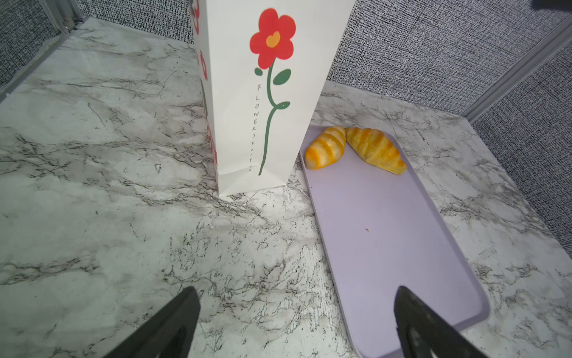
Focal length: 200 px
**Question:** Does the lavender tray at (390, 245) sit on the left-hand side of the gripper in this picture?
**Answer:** No

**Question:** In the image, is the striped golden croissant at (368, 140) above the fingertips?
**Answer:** Yes

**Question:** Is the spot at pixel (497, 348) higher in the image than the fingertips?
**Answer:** No

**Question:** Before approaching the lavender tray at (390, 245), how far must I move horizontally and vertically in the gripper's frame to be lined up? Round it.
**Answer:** 16cm right; 15cm down

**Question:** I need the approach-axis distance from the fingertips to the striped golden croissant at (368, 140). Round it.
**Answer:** 34cm

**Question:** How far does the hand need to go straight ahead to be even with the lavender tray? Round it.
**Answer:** 20cm

